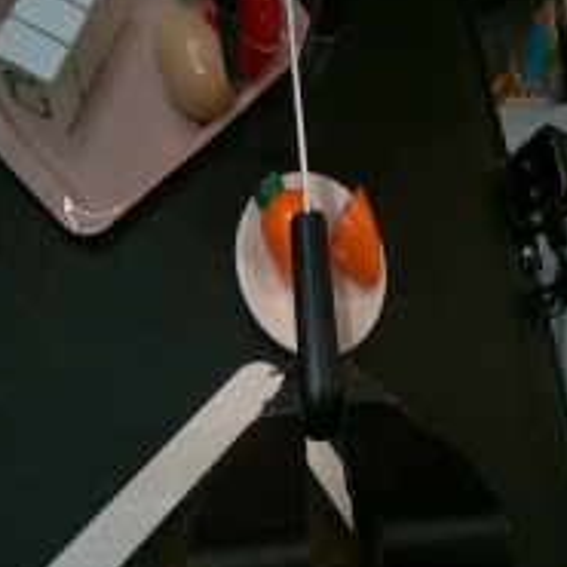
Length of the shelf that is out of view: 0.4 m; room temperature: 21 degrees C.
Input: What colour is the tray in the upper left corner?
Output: Light pink
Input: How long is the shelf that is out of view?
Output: The shelf is 0.4 m long.
Input: I need the actual distance from the carrot at [363, 228] to the surface at [258, 559], not the on-screen one. (in cm) Return JSON.
Output: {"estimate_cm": 23.3}
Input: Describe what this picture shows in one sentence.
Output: A black gripper holds a knife with a black handle above a small pale plate with two orange toy carrot pieces, on a dark surface with a pink tray of other items nearby.
Input: Now determine: the surface at [387, 335] or the surface at [258, 559], which is farther from the camera? Return JSON.
Output: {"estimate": "surface at [387, 335]"}
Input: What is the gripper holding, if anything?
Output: A knife's black handle
Input: Tell me the distance between the camera and the small white plate at [262, 271]. (in cm) Return JSON.
Output: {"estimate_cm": 29.4}
